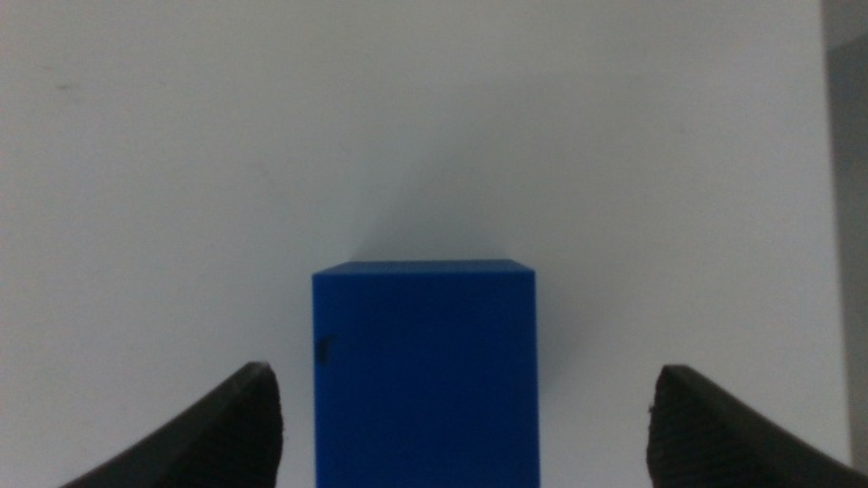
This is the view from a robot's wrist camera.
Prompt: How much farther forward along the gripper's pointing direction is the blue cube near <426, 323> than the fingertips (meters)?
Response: around 0.019 m

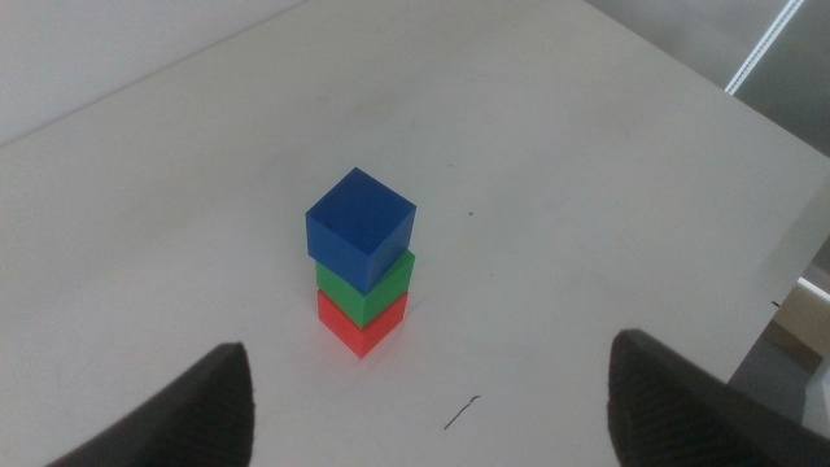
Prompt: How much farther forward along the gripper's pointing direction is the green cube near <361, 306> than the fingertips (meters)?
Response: around 0.258 m

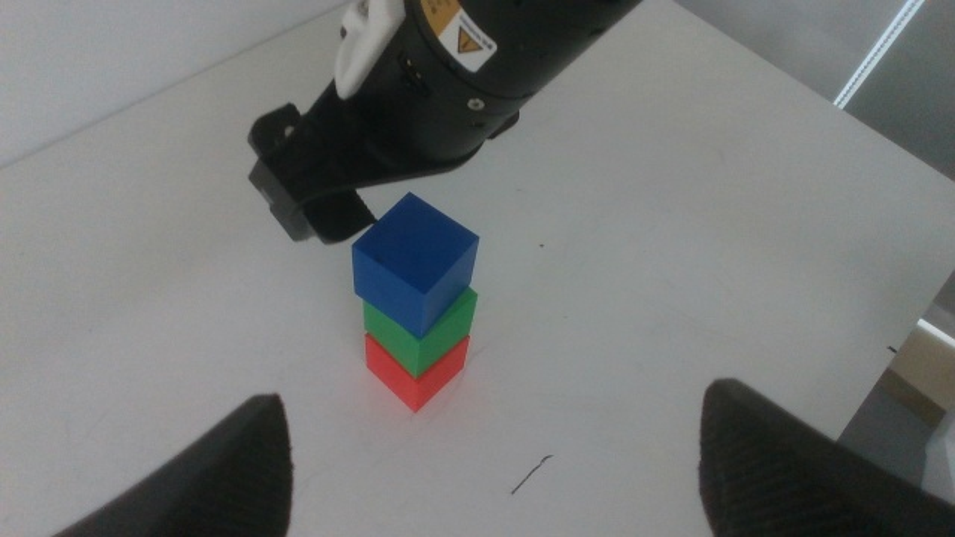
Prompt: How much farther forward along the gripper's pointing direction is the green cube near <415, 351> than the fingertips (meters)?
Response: around 0.257 m

